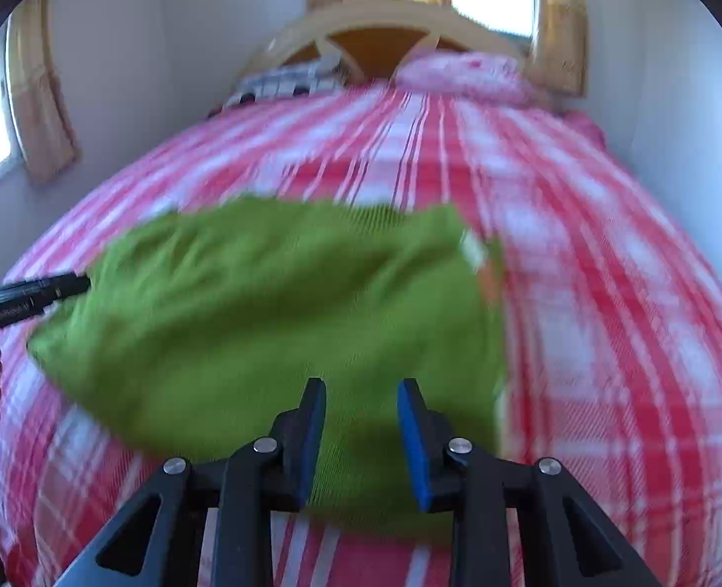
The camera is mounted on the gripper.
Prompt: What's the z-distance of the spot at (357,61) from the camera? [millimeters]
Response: 1316

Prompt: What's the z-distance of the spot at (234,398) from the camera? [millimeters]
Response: 149

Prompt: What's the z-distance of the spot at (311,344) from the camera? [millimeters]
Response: 170

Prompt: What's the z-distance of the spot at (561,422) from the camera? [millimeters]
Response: 130

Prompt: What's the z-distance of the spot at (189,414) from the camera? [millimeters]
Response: 142

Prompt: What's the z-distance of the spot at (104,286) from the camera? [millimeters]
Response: 215

